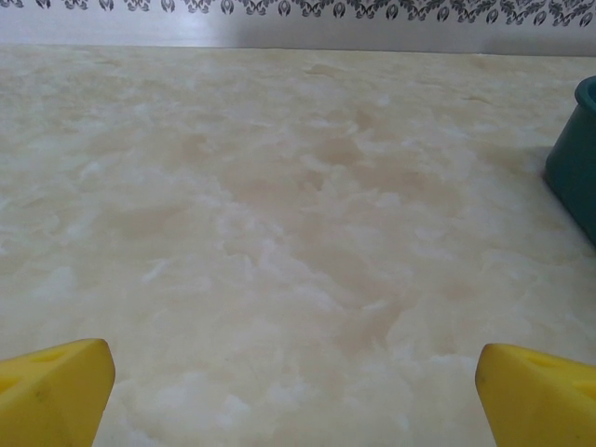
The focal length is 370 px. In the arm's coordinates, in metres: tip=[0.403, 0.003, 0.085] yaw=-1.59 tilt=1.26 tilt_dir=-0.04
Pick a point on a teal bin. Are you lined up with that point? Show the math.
Teal bin: pixel (578, 140)
Spot straight below the gripper: (278, 443)
Gap right in the image ~ 0.181 m
Gap up in the image ~ 0.163 m
Image right, in the arm's axes = (cos(yaw), sin(yaw)) = (cos(-1.59), sin(-1.59)) = (-0.019, -1.000)
Image up, in the arm's axes = (-sin(yaw), cos(yaw)) = (1.000, -0.019)
Move = gap right * image right + gap up * image up = 0.181 * (-0.019, -1.000) + 0.163 * (1.000, -0.019) = (0.160, -0.184) m
New position = tip + move = (0.403, 0.003) + (0.160, -0.184) = (0.563, -0.181) m
Distance to move = sqrt(0.160**2 + (-0.184)**2) = 0.244 m
Lined up (within 0.02 m)? 0.244 >= 0.02, so no
